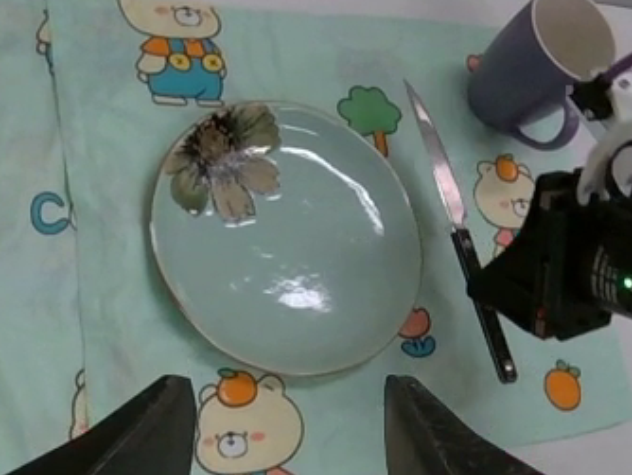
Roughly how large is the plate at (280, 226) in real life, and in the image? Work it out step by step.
Actual size ≈ 19.8 cm
Edge pixels: (221, 109), (350, 366)
Size in the image = √((350 - 221)² + (366 - 109)²) = 288 px
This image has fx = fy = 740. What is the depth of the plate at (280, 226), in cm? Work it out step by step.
Depth = focal length × actual size / size in the image = 740 × 19.8 / 288 = 50.9 cm
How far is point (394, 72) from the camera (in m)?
0.603
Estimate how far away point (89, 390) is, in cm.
44.0
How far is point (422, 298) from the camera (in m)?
0.555
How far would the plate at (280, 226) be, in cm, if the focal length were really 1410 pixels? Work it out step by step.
Depth = focal length × actual size / size in the image = 1410 × 19.8 / 288 = 96.9 cm
